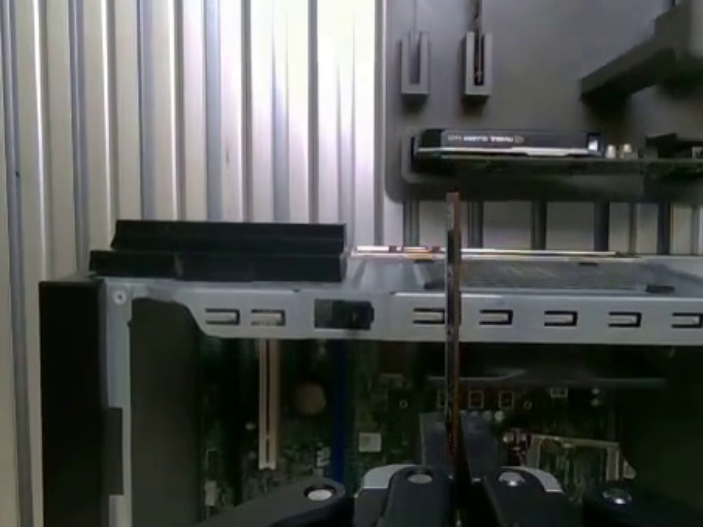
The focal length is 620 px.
Query: Looking at this photo, is pixel (x=280, y=521) farther from the camera than pixel (x=280, y=128)? Answer in JSON.
Result: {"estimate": false}
Query: From the viewpoint of this shot, is pixel (x=14, y=375) under 20 centimetres away? Answer in JSON.
Result: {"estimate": false}
Query: what depth is pixel (x=104, y=499) at
Report lengths in cm. Answer in JSON.
Result: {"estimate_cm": 22.2}
Query: Where along the depth axis is pixel (x=255, y=390), counting from the camera (cm)? Answer in JSON.
Result: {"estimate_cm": 37.0}
Query: distance from camera to pixel (x=618, y=464) (cm)? Answer in JSON.
Result: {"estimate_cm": 34.4}
Query: Tell me the distance between the camera and pixel (x=370, y=5). Report lengths in cm. Answer in JSON.
Result: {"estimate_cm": 35.9}
